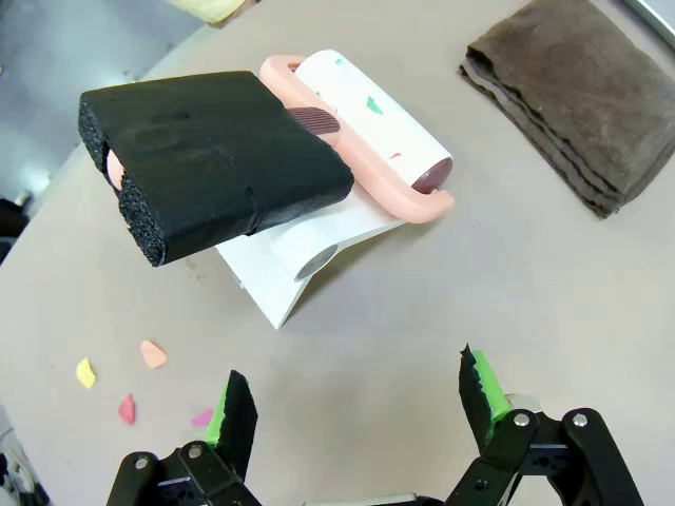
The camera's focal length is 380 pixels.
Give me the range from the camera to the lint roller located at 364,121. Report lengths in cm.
18.3 cm
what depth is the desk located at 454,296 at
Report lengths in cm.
23.3 cm
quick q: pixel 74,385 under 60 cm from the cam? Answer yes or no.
yes
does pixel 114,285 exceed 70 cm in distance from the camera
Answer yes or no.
no
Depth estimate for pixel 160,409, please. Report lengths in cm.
25.0 cm
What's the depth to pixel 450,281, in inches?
9.2 in
